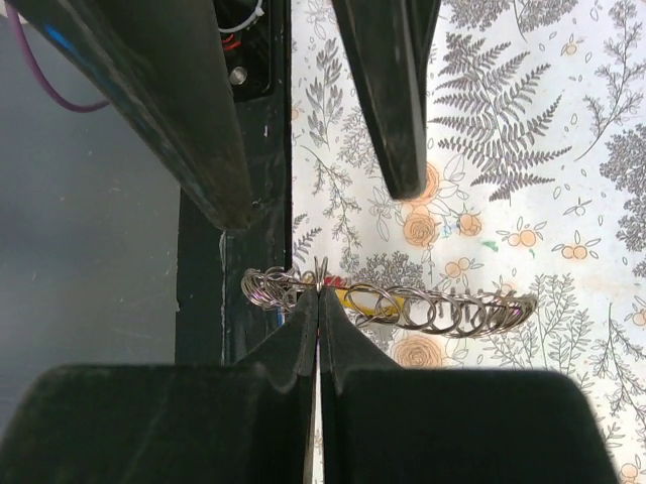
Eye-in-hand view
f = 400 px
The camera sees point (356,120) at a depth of 36.3 centimeters.
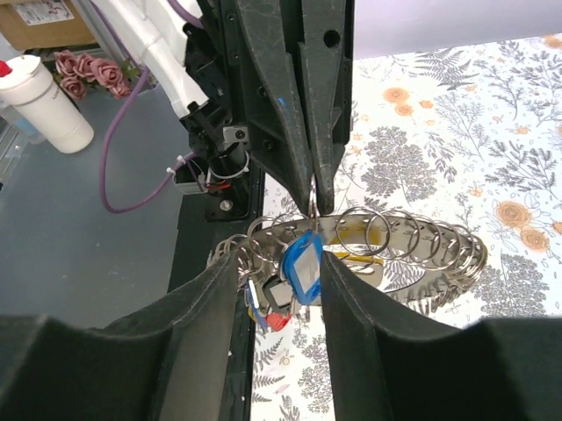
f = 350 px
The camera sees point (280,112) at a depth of 15.1 centimeters.
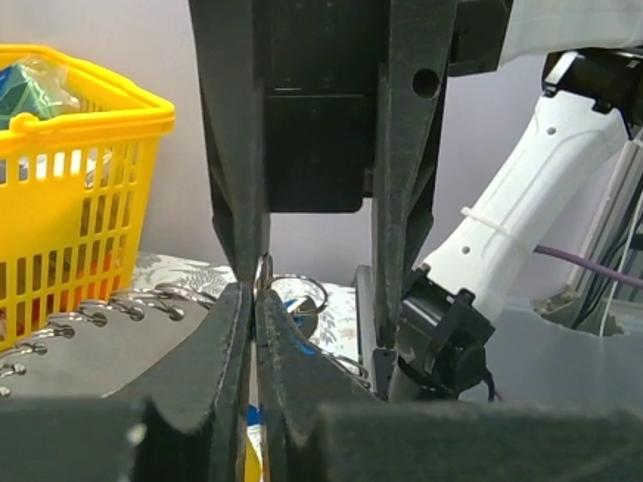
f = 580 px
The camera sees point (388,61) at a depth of 18.2 centimeters.
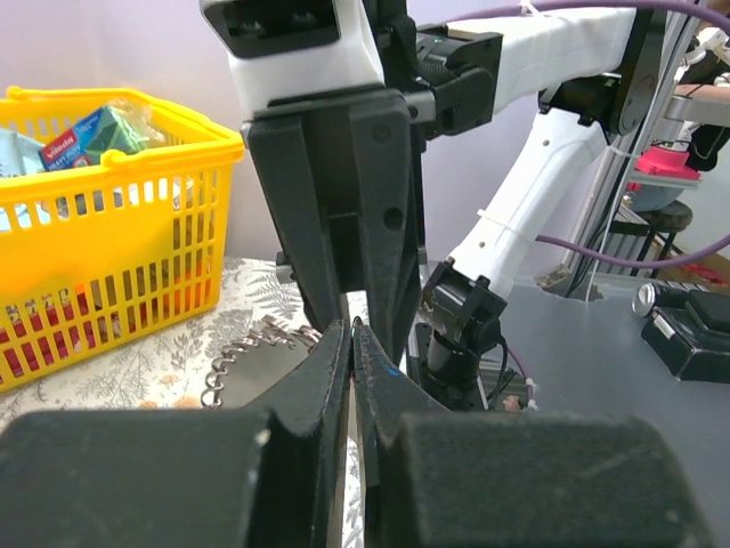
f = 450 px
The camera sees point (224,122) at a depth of 69.1 centimeters.
